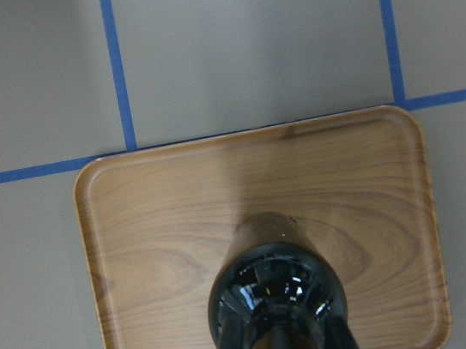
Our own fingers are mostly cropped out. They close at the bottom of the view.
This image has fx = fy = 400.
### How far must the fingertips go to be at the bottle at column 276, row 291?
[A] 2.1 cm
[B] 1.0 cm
[A] 2.1 cm

